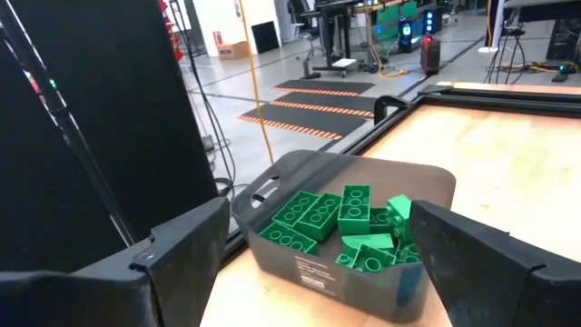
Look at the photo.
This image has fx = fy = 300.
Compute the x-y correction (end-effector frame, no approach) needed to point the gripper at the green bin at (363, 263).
right 5.1 centimeters and down 11.1 centimeters
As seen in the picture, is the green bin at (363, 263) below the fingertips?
yes
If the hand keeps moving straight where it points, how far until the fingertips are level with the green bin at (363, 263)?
11.4 centimeters
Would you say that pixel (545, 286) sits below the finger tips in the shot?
yes
